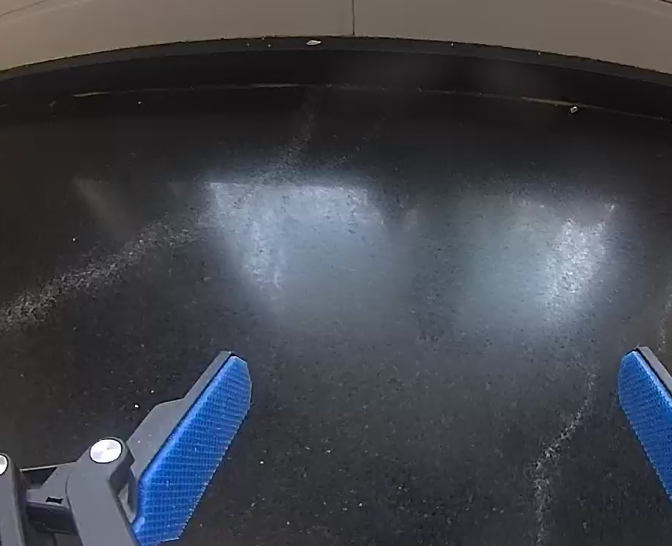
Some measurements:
Measured from the camera, the black speckled countertop seen at (428, 219) is 30 cm away.
Pixel (627, 145) appears at a camera distance of 31 cm.
From the viewpoint of this photo, pixel (354, 97) is 36 cm away.
From the viewpoint of this photo, pixel (511, 11) is 29 cm away.
The depth of pixel (617, 110) is 33 cm.
In camera coordinates, pixel (552, 95) has a depth of 34 cm.
The actual distance between the black speckled countertop seen at (428, 219) and pixel (627, 145) is close to 19 cm.
